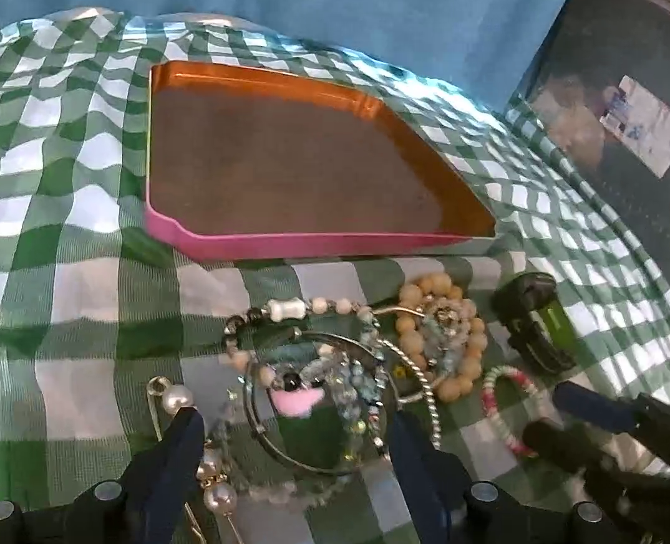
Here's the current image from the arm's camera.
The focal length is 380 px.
Find the difference in distance from the camera, the spot at pixel (x=134, y=128) versus the spot at pixel (x=47, y=128). Use a full sentence. Answer: Taking the spot at pixel (x=47, y=128) as the reference, the spot at pixel (x=134, y=128) is farther away by 0.041 metres.
Please report the distance between the lens and the spot at pixel (x=93, y=192). Tell me briefly. Answer: The depth of the spot at pixel (x=93, y=192) is 0.176 metres.
Distance between the spot at pixel (x=47, y=128) and the spot at pixel (x=321, y=300) please
Use a full sentence. Answer: The spot at pixel (x=47, y=128) and the spot at pixel (x=321, y=300) are 0.220 metres apart.
For the spot at pixel (x=68, y=76) and the spot at pixel (x=321, y=300), which is farther from the camera? Use a full sentence. Answer: Between the spot at pixel (x=321, y=300) and the spot at pixel (x=68, y=76), the one that lies farther from the camera is the spot at pixel (x=68, y=76).
